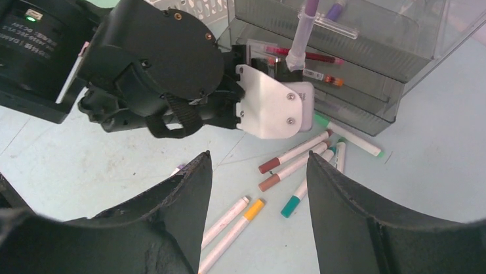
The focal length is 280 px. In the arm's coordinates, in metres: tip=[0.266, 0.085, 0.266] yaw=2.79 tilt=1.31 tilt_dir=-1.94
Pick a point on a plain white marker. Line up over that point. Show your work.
Plain white marker: pixel (241, 204)
Where the gripper would land: (249, 213)
Offset right in the picture ~ -0.011 m
Offset up in the picture ~ 0.012 m
Picture right, in the arm's axes = (cos(yaw), sin(yaw)) = (cos(2.79), sin(2.79)) = (-0.939, 0.344)
Picture up, in the arm's axes = (-sin(yaw), cos(yaw)) = (-0.344, -0.939)
Move = offset right * picture right + offset up * picture up = -0.011 * (-0.939, 0.344) + 0.012 * (-0.344, -0.939) = (0.006, -0.015) m
New position = tip + move = (0.266, 0.085) + (0.006, -0.015) = (0.272, 0.070) m
Distance to move = sqrt(0.006**2 + (-0.015)**2) = 0.016 m
Lined up before the move (within 0.02 m)? 0.016 < 0.02, so yes
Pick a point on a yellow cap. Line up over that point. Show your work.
Yellow cap: pixel (258, 204)
Where the gripper would land: (249, 213)
Offset right in the picture ~ 0.013 m
Offset up in the picture ~ 0.012 m
Picture right, in the arm's axes = (cos(yaw), sin(yaw)) = (cos(2.79), sin(2.79)) = (-0.939, 0.344)
Picture up, in the arm's axes = (-sin(yaw), cos(yaw)) = (-0.344, -0.939)
Move = offset right * picture right + offset up * picture up = 0.013 * (-0.939, 0.344) + 0.012 * (-0.344, -0.939) = (-0.016, -0.007) m
New position = tip + move = (0.266, 0.085) + (-0.016, -0.007) = (0.250, 0.078) m
Distance to move = sqrt((-0.016)**2 + (-0.007)**2) = 0.017 m
Lined up before the move (within 0.02 m)? 0.017 < 0.02, so yes
